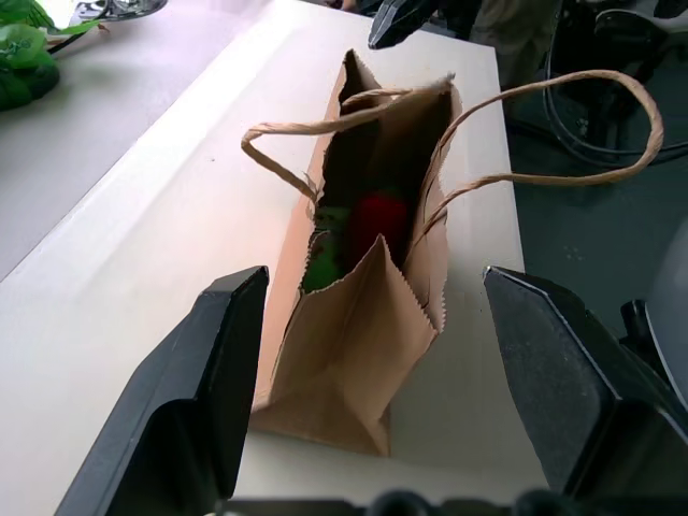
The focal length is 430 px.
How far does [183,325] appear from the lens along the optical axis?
0.072 m

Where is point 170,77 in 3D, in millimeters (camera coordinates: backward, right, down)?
(-464, -191, -205)

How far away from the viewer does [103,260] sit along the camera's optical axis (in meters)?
0.295

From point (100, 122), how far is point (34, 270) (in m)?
0.183

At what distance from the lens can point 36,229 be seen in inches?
12.26

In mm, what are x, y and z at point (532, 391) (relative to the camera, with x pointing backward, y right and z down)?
(-78, 35, 24)

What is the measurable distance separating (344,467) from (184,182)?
0.256 meters

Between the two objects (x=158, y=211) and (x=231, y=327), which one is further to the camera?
(x=158, y=211)

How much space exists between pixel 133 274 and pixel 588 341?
0.960 feet

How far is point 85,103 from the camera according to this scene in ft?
1.368

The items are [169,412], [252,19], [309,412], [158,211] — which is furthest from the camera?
[252,19]

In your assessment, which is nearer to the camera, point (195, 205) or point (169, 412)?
point (169, 412)

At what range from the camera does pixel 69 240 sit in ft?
0.997

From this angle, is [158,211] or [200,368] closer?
[200,368]

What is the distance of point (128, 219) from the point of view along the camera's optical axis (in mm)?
321

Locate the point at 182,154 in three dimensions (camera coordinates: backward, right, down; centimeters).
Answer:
(-37.5, -14.4, -9.7)

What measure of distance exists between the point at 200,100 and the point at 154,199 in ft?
0.474

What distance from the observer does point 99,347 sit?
0.847 feet

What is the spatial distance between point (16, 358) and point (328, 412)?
183mm

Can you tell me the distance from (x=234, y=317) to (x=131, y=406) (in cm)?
2.0

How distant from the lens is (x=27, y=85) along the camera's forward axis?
1.314 feet

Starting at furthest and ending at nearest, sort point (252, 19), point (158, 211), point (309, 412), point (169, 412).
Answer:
point (252, 19) > point (158, 211) > point (309, 412) > point (169, 412)

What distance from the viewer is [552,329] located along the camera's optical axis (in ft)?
0.239
